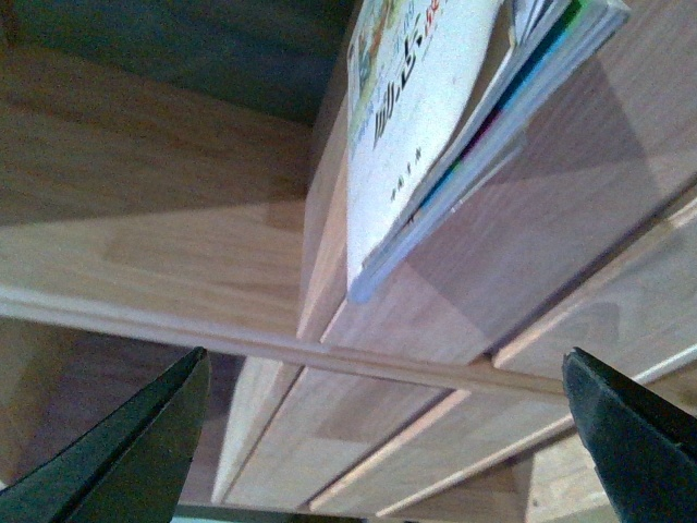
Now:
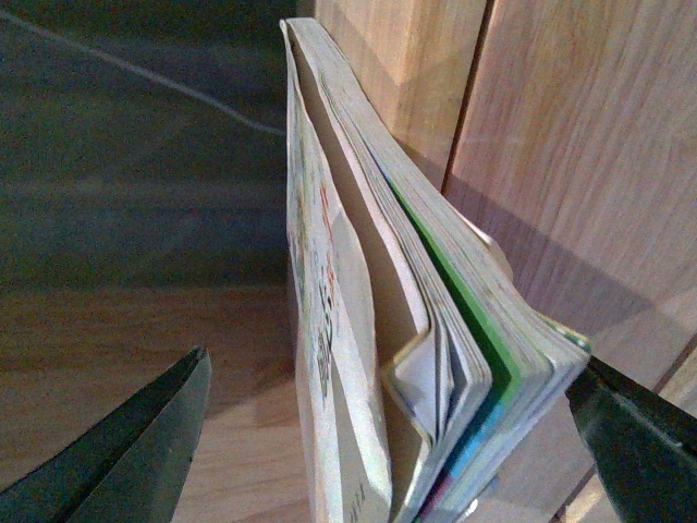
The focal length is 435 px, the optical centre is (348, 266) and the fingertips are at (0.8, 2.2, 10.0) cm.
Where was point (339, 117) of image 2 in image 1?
out of view
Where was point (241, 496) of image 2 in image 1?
[245, 268]
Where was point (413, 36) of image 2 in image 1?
out of view
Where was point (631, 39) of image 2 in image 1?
out of view
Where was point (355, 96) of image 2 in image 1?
out of view
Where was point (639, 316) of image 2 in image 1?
[632, 162]
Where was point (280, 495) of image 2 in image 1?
[274, 277]
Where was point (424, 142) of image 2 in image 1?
out of view
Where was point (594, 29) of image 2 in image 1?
out of view
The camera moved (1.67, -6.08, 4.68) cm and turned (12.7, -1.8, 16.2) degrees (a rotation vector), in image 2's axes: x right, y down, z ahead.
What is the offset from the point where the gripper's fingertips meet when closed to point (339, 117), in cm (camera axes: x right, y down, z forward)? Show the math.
Same point in image 1: out of view, so can't triangulate
Estimated depth ≈ 11.5 cm
Right of the camera = (x - centre x) * depth / focal length = (339 - 348) * 11.5 / 435 = -0.2 cm
Down from the camera = (y - centre y) * depth / focal length = (117 - 266) * 11.5 / 435 = -3.9 cm
Offset = (right, down, depth) - fingertips = (-0.2, -3.9, 11.5) - (0.8, 2.2, 10.0) = (-1.0, -6.1, 1.5) cm
Between the fingers? no
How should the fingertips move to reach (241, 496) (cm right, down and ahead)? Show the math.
Same point in image 1: (245, 268)
Lens distortion: small
Corrected for the turn = (245, 268) rotated by (-12.7, 1.8, -16.2) degrees = (275, 392)
Parallax in y = 392 - 496 = -104 px
Pixels from centre = 392 - 266 = 126 px
Depth = (focal length * move down - pixels from centre * move ahead) / parallax = (435 * (-6.08) - 126 * 4.68) / (-104) = (-2644.8 - 589.68) / (-104) = -3234.48 / (-104) = 31.1 cm
Right of the camera ≈ -7.8 cm
Down from the camera ≈ 16.6 cm
Offset = (right, down, depth) - fingertips = (-7.8, 16.6, 31.1) - (0.8, 2.2, 10.0) = (-8.6, 14.4, 21.1) cm
Between the fingers? no
